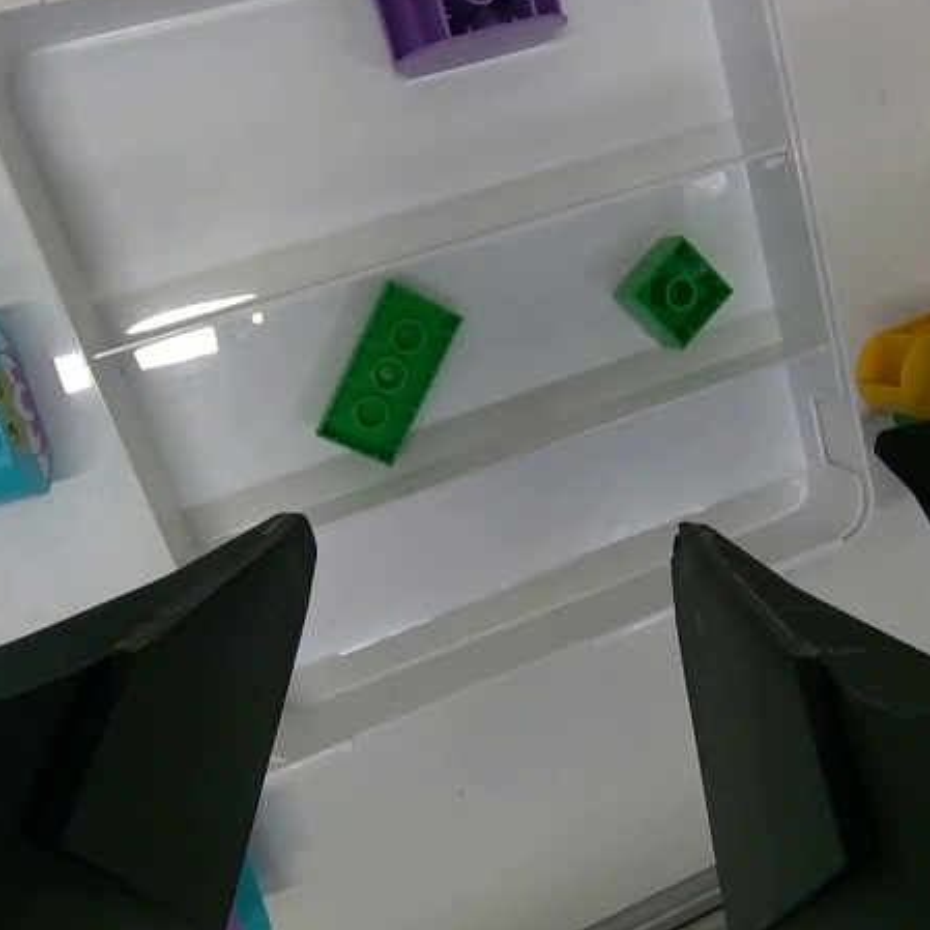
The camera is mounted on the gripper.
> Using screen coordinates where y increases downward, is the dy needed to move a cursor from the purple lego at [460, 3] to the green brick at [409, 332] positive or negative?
positive
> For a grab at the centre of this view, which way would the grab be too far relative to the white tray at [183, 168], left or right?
right
